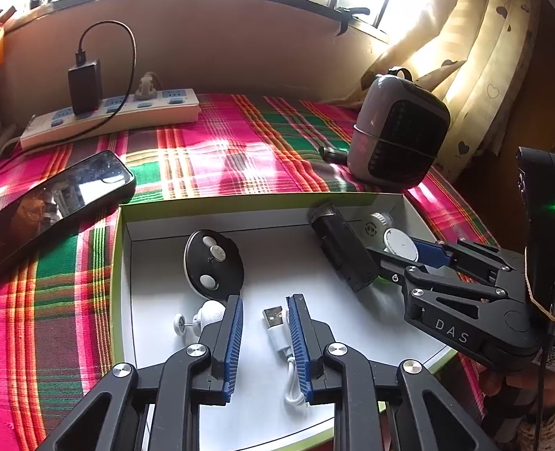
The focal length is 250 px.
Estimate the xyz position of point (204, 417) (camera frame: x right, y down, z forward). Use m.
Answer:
(-0.036, 0.097, 0.094)

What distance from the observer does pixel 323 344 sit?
0.265 feet

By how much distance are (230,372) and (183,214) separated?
0.107 m

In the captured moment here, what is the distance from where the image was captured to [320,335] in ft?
0.284

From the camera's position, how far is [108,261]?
13.7 centimetres

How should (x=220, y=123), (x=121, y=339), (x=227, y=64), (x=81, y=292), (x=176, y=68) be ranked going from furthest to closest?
1. (x=227, y=64)
2. (x=176, y=68)
3. (x=220, y=123)
4. (x=81, y=292)
5. (x=121, y=339)

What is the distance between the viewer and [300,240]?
190 millimetres

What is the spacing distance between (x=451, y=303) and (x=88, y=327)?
0.667ft

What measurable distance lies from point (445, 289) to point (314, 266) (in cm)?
9.4

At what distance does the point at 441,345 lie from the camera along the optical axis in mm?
155

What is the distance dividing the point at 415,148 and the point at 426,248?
0.433 feet

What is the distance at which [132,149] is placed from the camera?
226 millimetres

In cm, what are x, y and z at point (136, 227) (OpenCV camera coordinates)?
(-9.1, 0.0, 14.2)

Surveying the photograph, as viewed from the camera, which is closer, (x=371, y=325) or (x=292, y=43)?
(x=371, y=325)

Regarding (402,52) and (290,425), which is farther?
(402,52)

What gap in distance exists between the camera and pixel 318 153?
0.306 m

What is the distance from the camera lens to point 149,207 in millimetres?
137

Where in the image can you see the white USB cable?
[285, 348]
